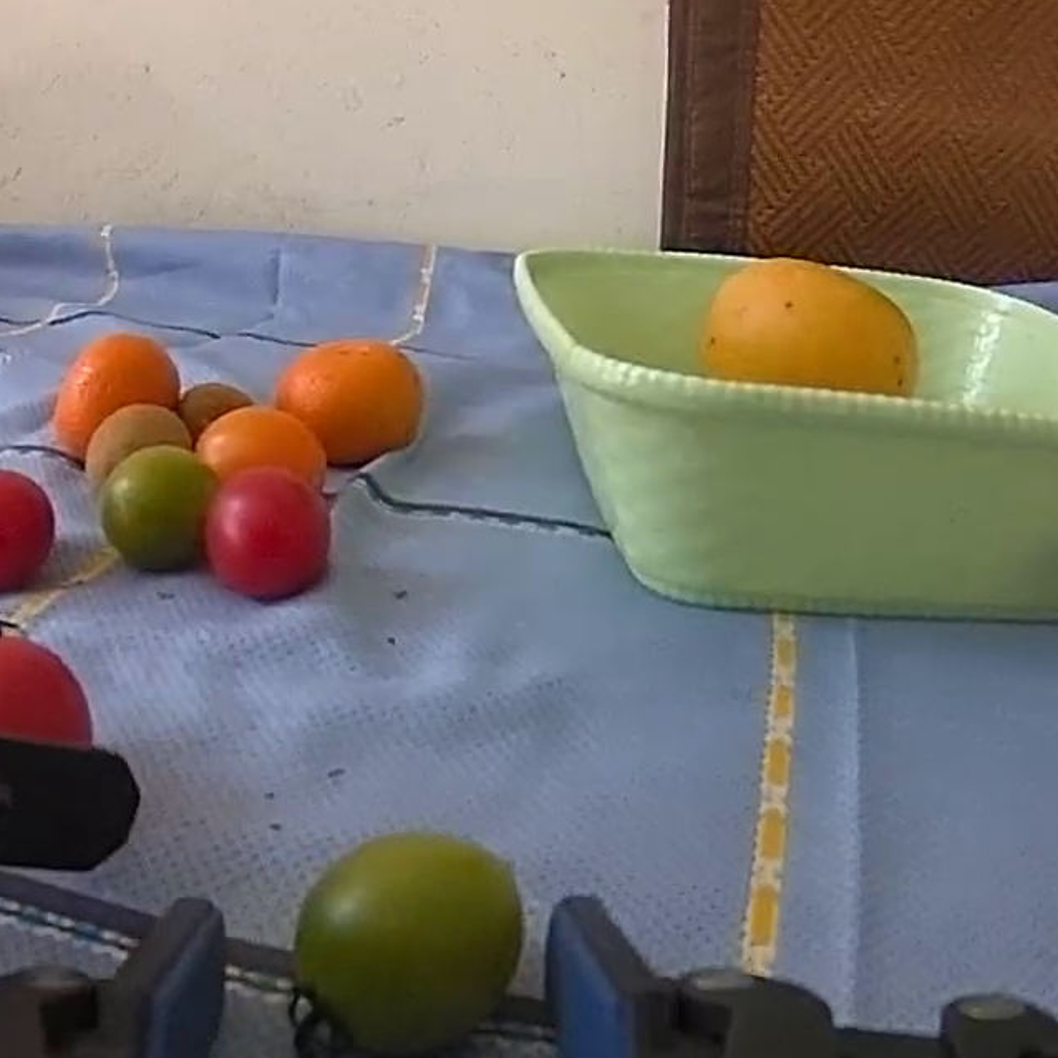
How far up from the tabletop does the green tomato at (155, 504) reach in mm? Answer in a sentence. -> Its top is 23mm up.
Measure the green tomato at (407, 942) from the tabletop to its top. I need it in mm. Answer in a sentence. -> It's 33mm tall.
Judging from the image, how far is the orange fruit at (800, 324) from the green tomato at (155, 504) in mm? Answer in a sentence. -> They're about 174mm apart.
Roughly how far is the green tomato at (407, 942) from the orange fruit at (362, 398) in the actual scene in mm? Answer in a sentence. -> It comes to 219mm.
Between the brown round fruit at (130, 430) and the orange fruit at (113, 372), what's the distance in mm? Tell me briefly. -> Roughly 31mm in a straight line.
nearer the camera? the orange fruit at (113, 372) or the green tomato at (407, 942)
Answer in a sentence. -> The nearer one is the green tomato.
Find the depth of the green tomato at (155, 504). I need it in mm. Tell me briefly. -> About 273mm.
